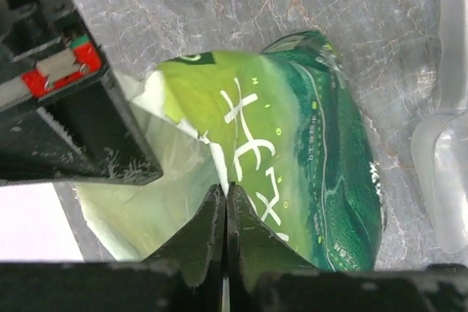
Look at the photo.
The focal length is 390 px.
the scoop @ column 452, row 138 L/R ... Right
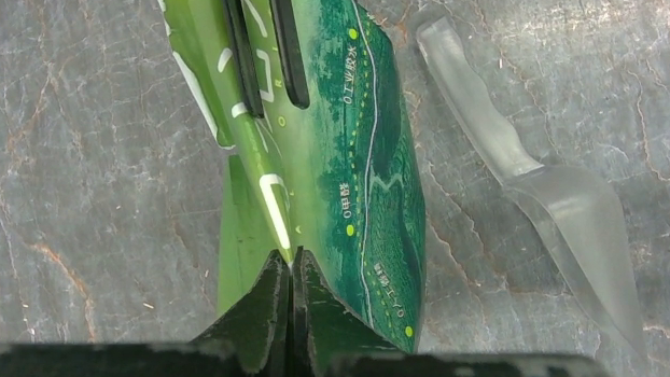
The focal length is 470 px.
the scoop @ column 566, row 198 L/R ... Right
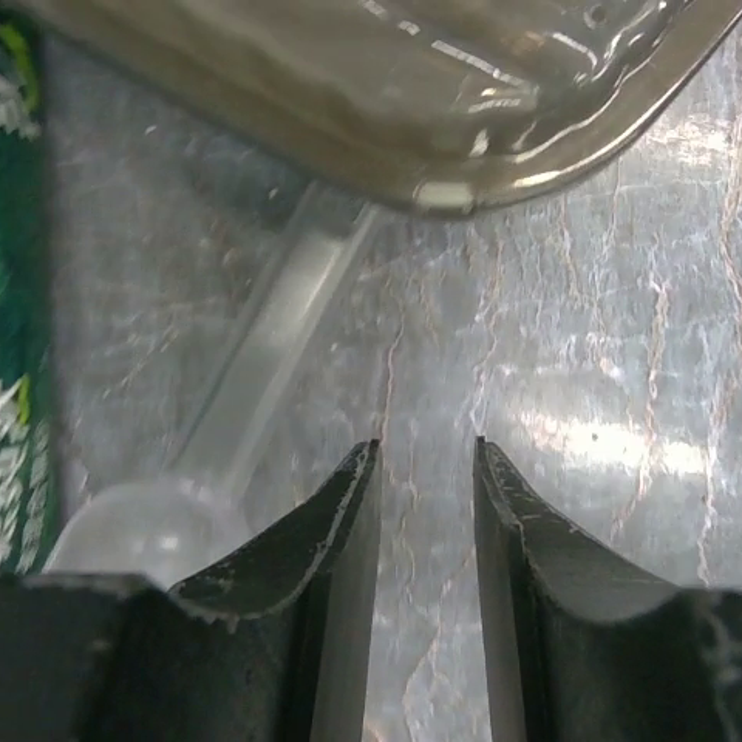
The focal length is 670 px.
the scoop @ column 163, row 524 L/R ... Left
